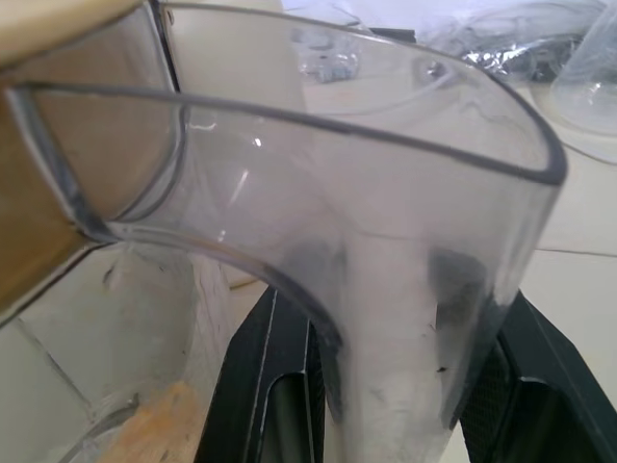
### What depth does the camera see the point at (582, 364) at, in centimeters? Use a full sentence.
The distance between the lens and the point at (582, 364) is 6.4 centimeters.

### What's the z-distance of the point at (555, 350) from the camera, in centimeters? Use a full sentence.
The point at (555, 350) sits 6.6 centimeters from the camera.

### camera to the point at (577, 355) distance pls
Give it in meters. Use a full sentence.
The z-distance from the camera to the point at (577, 355) is 0.066 meters.

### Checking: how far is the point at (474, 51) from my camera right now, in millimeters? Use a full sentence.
The point at (474, 51) has a depth from the camera of 439 millimeters.

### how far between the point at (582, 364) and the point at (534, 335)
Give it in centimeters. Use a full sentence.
The point at (582, 364) and the point at (534, 335) are 0.8 centimeters apart.

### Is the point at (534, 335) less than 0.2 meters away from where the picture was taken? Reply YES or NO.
YES.

